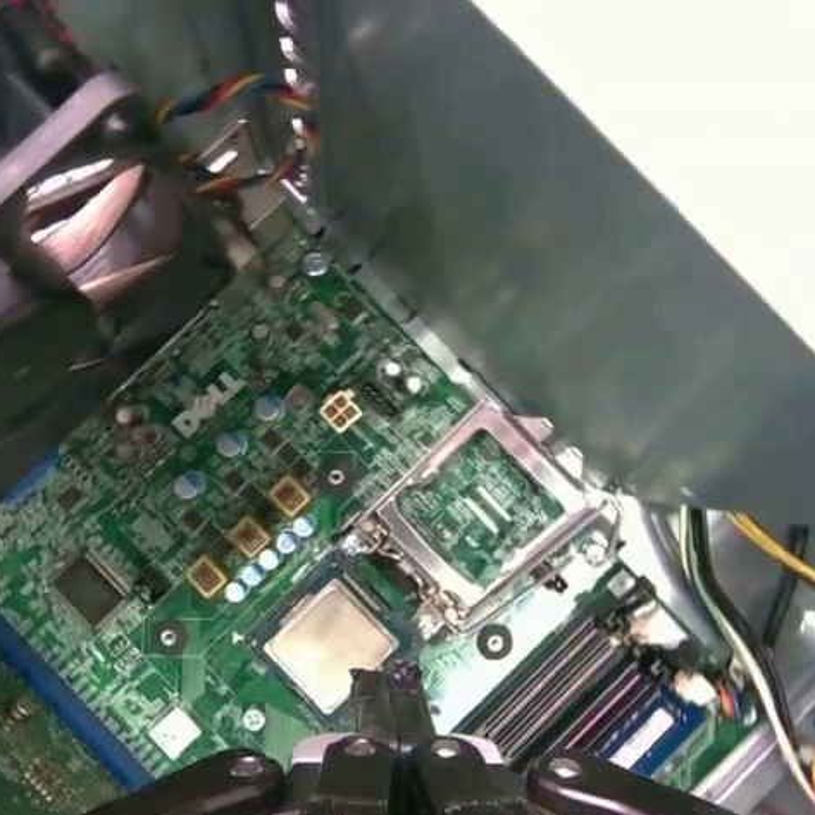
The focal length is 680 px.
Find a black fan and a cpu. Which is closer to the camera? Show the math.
Black fan: at (4, 328), depth ≈ 11.2 cm
Cpu: at (329, 641), depth ≈ 21.6 cm
Comparison: 11.2 < 21.6
Closer to the camera: black fan
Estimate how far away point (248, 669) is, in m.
0.220
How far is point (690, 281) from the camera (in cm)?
9.5
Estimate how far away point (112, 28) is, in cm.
12.6
